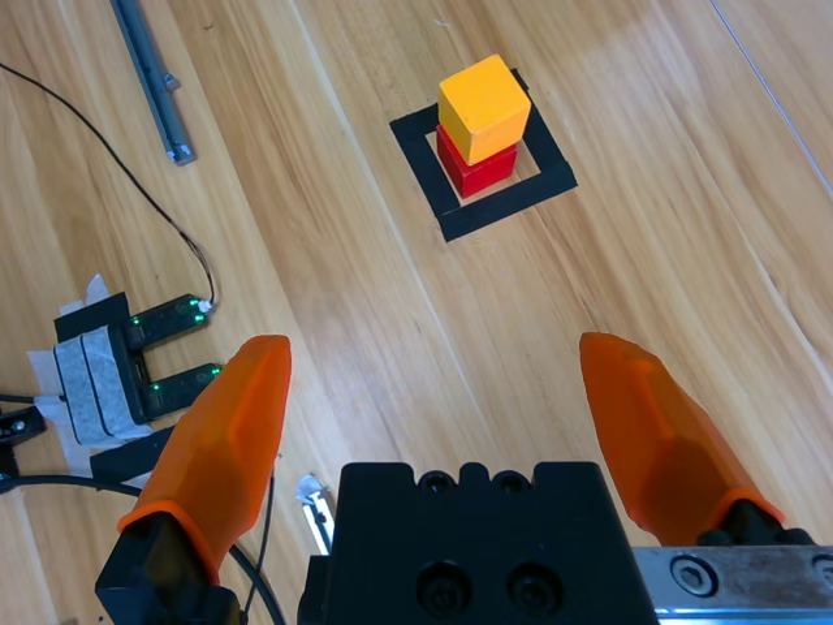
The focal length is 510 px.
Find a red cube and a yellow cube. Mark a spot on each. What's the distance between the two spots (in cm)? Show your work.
Red cube: at (470, 179), depth ≈ 34.1 cm
Yellow cube: at (484, 104), depth ≈ 28.9 cm
Offset across the image ≈ 2.8 cm
Depth offset = 34.1 - 28.9 = 5.2 cm
Distance = √(offset across the image² + depth offset²) = √(2.8² + 5.2²) = 5.9 cm
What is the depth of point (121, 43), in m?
0.399
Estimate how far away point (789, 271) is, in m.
0.345
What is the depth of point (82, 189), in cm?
38.3
